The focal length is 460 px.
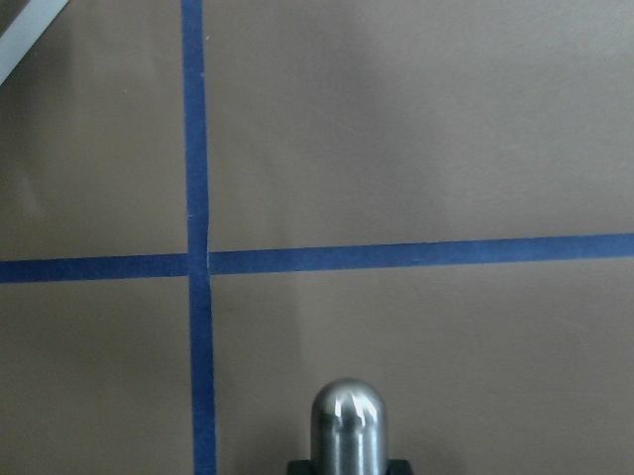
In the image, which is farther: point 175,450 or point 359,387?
point 175,450

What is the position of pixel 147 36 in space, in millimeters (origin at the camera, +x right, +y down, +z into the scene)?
(-77, -92, 207)

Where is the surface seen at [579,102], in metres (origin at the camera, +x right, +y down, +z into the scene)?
(0.110, -0.058, 0.193)

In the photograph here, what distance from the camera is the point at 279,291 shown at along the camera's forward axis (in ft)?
0.640

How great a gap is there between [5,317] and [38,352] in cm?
2.2

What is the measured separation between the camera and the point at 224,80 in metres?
0.203

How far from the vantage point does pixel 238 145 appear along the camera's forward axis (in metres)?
0.201

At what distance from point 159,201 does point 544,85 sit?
0.564ft

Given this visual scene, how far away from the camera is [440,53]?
7.80 inches

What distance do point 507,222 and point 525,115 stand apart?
1.82 inches

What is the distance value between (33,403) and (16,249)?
67 mm

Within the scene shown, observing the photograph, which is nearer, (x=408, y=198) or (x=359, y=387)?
(x=359, y=387)

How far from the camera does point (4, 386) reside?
0.199 m

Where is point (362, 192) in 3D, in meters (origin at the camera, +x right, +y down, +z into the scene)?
(0.019, -0.020, 0.196)

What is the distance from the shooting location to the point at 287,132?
0.200 metres

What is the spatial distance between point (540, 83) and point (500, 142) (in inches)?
1.19

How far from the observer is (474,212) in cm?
19.3

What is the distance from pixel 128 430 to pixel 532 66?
23.1 centimetres

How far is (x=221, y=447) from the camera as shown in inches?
7.54

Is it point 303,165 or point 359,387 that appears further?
point 303,165

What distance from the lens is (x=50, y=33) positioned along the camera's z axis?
0.209m
